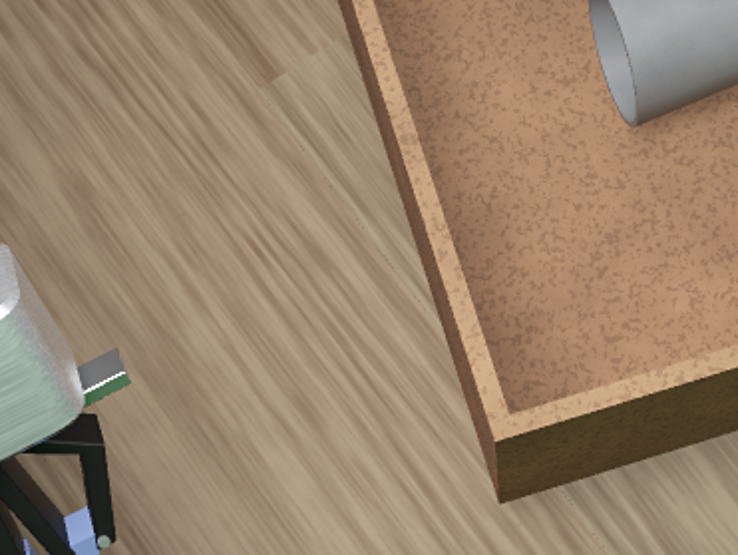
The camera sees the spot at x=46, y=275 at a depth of 34.7 inches.
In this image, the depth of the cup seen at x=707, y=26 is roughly 32.2 inches.
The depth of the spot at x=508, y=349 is 33.2 inches.
